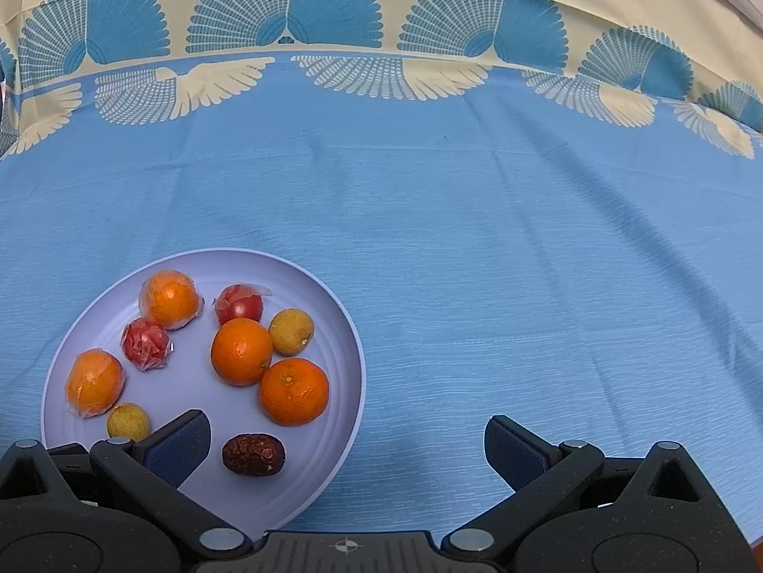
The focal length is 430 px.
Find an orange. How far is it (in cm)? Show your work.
Position in the image: (293, 386)
Edge pixels: (259, 392), (329, 392)
Apparent size = 329 - 259 = 70 px
Actual size ~ 3.6 cm
Depth = focal length * actual size / apparent size = 430 * 3.6 / 70 = 22.1 cm
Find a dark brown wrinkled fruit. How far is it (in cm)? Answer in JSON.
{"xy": [255, 455], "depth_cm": 19.9}
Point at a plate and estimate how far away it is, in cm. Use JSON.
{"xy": [258, 506], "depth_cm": 19.6}
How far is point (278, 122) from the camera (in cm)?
41.8
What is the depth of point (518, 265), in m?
0.298
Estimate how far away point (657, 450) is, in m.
0.075
